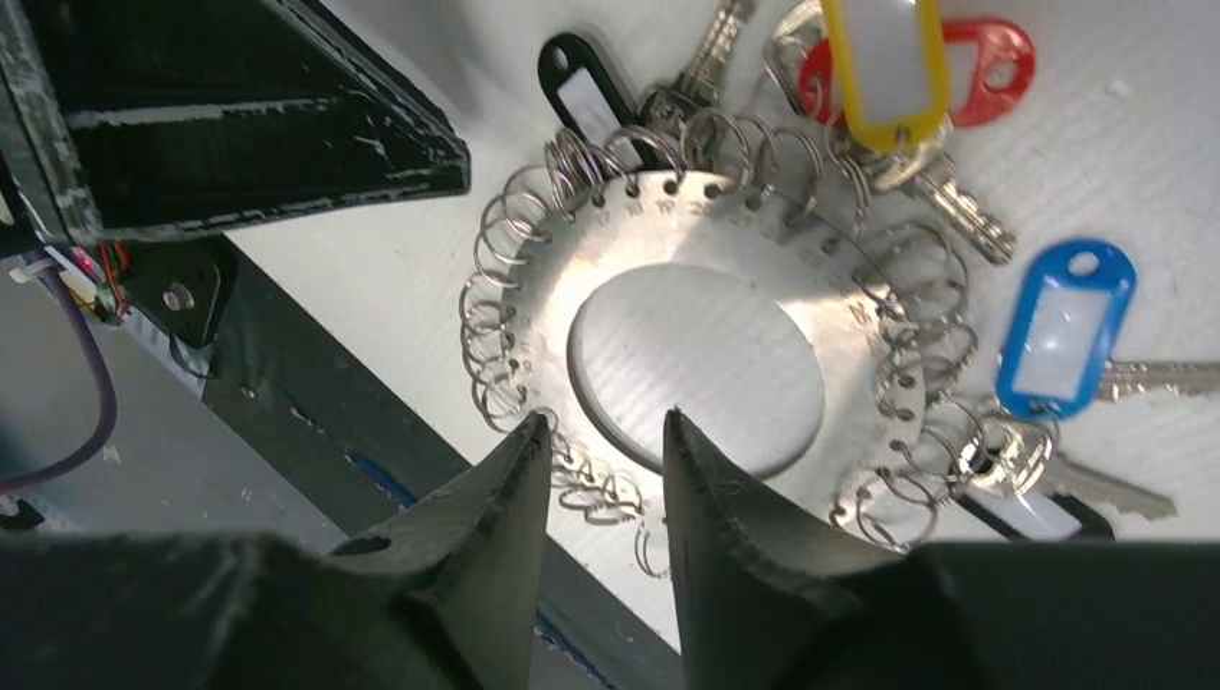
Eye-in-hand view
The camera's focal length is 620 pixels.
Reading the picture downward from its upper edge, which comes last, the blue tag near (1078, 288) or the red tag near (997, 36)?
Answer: the blue tag
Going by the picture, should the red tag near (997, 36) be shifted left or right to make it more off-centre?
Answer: right
